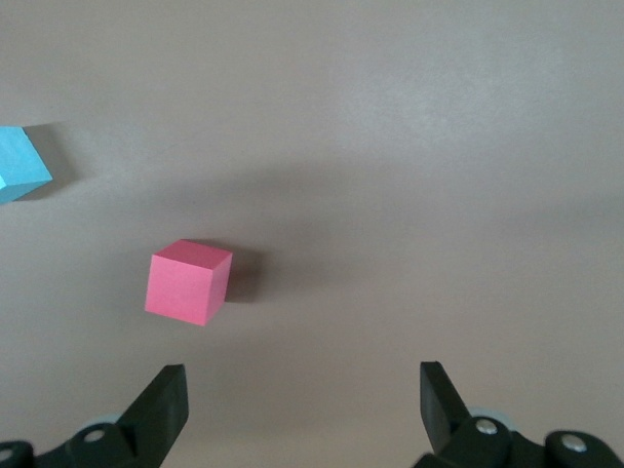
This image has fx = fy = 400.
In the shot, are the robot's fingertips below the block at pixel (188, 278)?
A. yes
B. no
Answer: A.
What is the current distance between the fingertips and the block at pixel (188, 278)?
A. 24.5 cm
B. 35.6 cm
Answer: A.
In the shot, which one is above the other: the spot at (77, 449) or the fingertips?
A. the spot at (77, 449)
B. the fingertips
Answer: B.
